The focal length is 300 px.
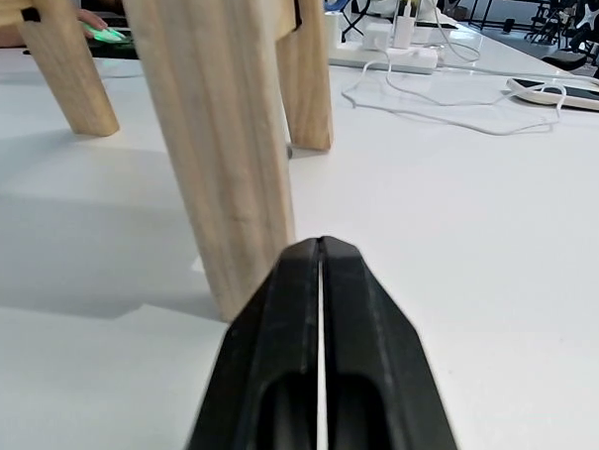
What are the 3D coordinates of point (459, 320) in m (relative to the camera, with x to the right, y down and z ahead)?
(0.074, 0.044, 0.134)

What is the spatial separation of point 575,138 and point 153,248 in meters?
0.432

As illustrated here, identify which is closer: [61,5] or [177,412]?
[177,412]

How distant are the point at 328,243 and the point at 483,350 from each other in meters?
0.089

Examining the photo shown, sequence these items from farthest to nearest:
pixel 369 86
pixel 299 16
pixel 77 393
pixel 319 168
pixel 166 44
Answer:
pixel 369 86, pixel 319 168, pixel 299 16, pixel 77 393, pixel 166 44

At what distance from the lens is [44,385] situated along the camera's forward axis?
0.357 feet

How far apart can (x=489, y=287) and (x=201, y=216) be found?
5.63 inches

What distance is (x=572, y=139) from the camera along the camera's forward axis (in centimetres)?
32.3

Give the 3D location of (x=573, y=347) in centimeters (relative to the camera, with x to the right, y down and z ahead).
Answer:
(11.9, 5.3, 12.4)

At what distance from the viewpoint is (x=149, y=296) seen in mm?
142

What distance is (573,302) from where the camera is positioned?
0.143m

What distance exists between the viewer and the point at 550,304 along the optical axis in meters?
0.142

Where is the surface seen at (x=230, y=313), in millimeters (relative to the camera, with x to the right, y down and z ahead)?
(-30, 39, 130)

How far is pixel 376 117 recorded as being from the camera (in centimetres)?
35.8

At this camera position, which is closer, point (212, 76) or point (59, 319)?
point (212, 76)

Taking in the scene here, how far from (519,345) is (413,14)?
1.965 feet

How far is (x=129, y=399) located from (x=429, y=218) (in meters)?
0.185

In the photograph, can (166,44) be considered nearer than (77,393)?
Yes

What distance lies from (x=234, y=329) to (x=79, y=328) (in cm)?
10.2

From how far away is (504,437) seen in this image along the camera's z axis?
96 mm

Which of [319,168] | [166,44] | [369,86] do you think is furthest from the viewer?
[369,86]

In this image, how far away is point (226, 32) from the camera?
8.0 centimetres

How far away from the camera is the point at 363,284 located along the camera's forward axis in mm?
70
